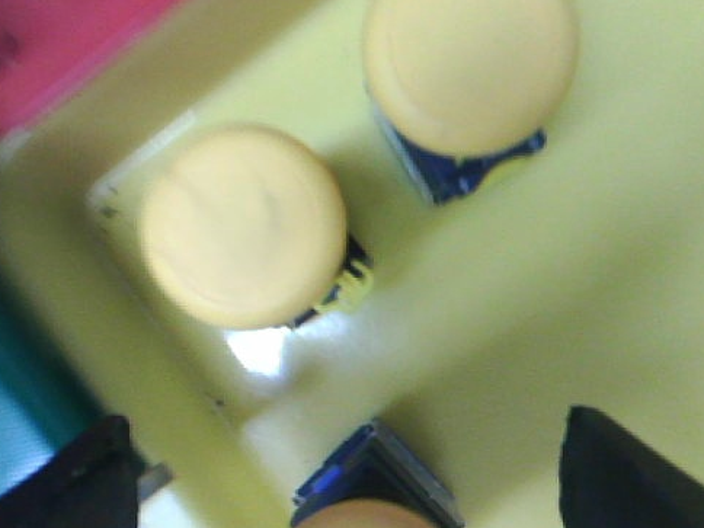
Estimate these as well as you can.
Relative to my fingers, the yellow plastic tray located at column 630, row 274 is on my right.
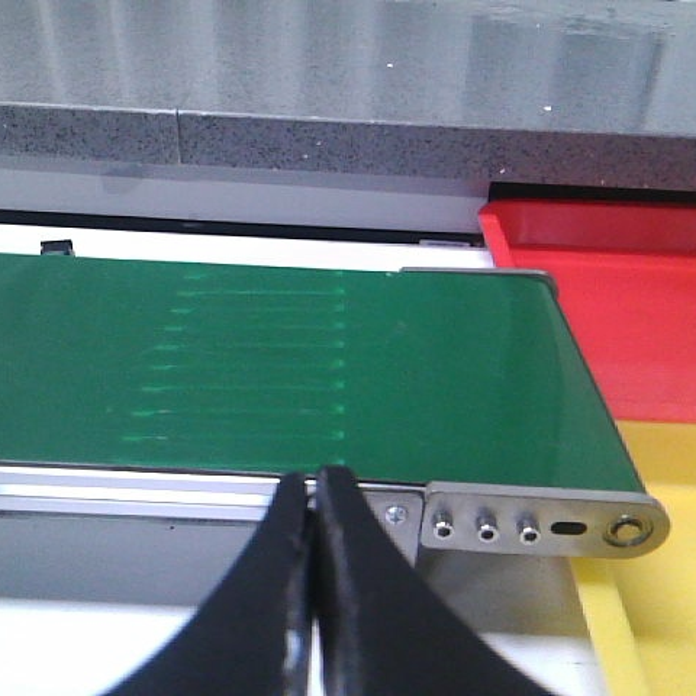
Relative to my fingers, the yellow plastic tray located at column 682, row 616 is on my right.
